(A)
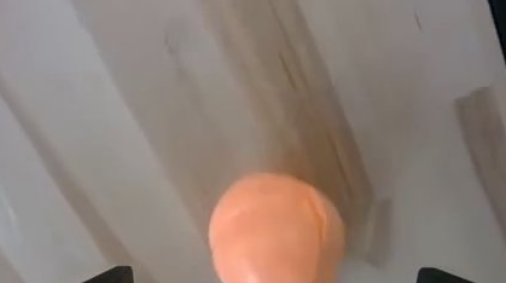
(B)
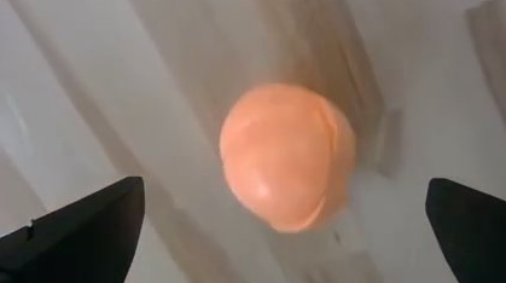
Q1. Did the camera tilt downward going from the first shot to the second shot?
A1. yes

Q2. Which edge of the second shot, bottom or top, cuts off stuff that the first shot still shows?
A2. top

